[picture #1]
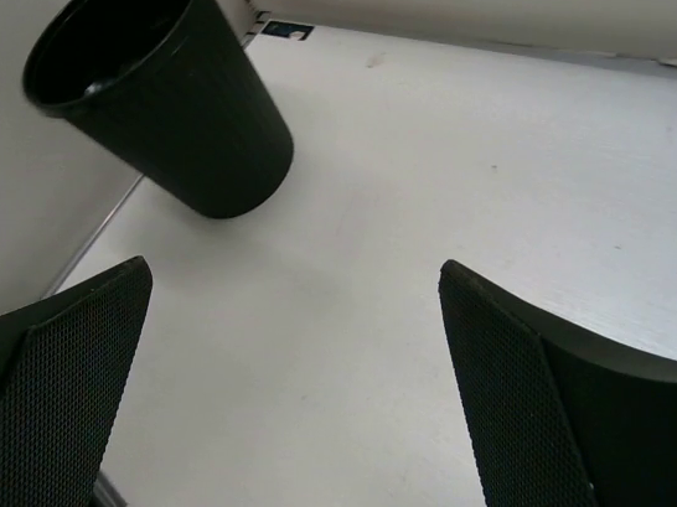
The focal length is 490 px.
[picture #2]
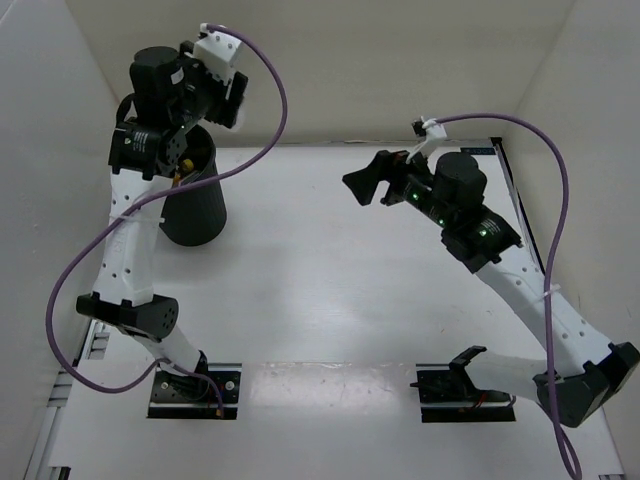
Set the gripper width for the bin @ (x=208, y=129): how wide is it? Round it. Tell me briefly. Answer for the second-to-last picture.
Best guess: 0.19 meters.
